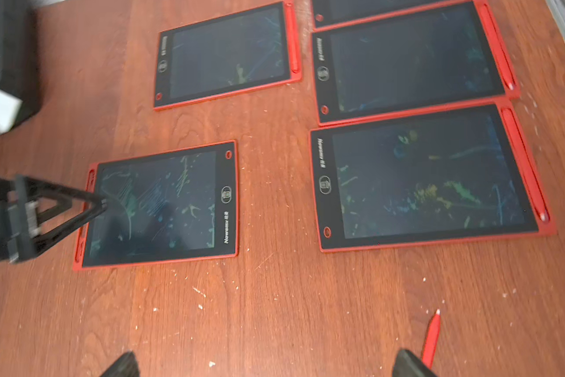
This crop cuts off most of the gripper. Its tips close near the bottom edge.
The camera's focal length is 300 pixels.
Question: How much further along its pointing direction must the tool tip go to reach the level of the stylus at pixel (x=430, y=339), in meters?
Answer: approx. 0.132 meters

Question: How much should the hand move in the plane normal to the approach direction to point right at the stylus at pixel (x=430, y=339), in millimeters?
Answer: 150 millimeters right, 143 millimeters down

